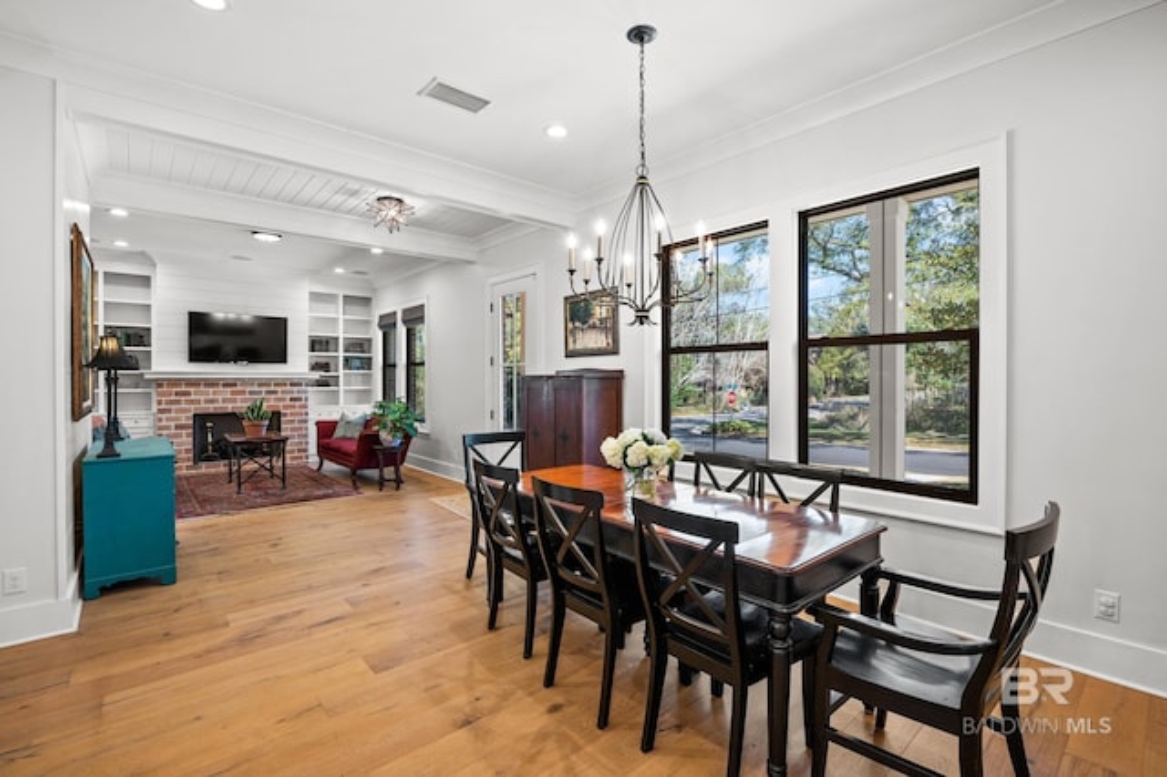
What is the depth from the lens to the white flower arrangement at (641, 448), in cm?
260.9
